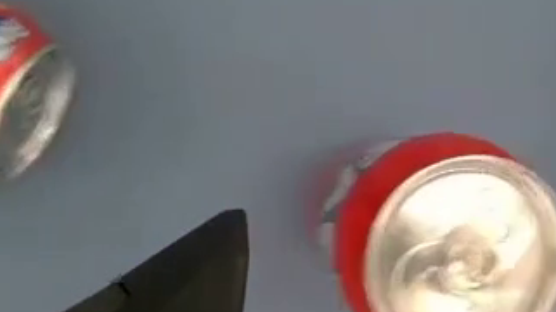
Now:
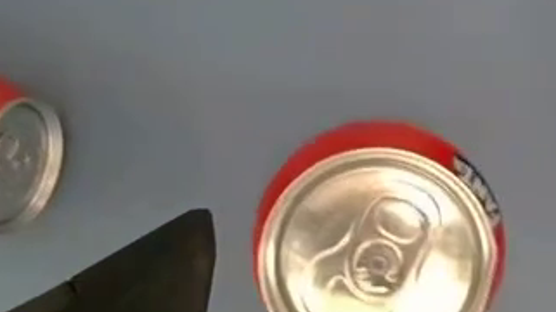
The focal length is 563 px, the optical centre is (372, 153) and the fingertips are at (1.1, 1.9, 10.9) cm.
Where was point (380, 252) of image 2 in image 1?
[469, 250]
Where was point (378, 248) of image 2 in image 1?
[468, 246]
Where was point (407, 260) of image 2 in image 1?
[491, 262]
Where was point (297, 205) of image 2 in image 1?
[406, 197]
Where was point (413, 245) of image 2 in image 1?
[497, 249]
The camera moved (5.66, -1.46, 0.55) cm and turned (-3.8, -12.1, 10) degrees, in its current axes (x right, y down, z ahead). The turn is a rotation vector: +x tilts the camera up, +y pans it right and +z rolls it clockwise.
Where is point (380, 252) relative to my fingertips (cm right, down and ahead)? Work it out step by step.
In image 1: (469, 250)
Lens distortion: small
Without the rotation = (469, 250) rotated by (3.8, 12.1, -10) degrees = (609, 187)
Shift in x = 609 − 380 = 229 px
Pixels from centre = 609 − 372 = 237 px
Depth = (focal length × move right − pixels from centre × move ahead) / shift = (563 × 5.66 − 237 × 0.55) / 229 = (3186.58 − 130.35) / 229 = 3056.23 / 229 = 13.3 cm
Right of the camera = (x − centre x) × depth / focal length = (380 − 372) × 13.3 / 563 = 0.2 cm
Down from the camera = (y − centre y) × depth / focal length = (252 − 153) × 13.3 / 563 = 2.3 cm
From the fingertips = (right, down, depth) − fingertips = (0.2, 2.3, 13.3) − (1.1, 1.9, 10.9) = (-0.9, 0.4, 2.4) cm
Between the fingers? no
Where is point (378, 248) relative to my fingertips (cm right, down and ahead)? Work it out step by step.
In image 1: (468, 246)
Lens distortion: small
Without the rotation = (468, 246) rotated by (3.8, 12.1, -10) degrees = (608, 183)
Shift in x = 608 − 378 = 230 px
Pixels from centre = 608 − 372 = 236 px
Depth = (focal length × move right − pixels from centre × move ahead) / shift = (563 × 5.66 − 236 × 0.55) / 230 = (3186.58 − 129.8) / 230 = 3056.78 / 230 = 13.3 cm
Right of the camera = (x − centre x) × depth / focal length = (378 − 372) × 13.3 / 563 = 0.1 cm
Down from the camera = (y − centre y) × depth / focal length = (248 − 153) × 13.3 / 563 = 2.2 cm
From the fingertips = (right, down, depth) − fingertips = (0.1, 2.2, 13.3) − (1.1, 1.9, 10.9) = (-1.0, 0.3, 2.4) cm
Between the fingers? no
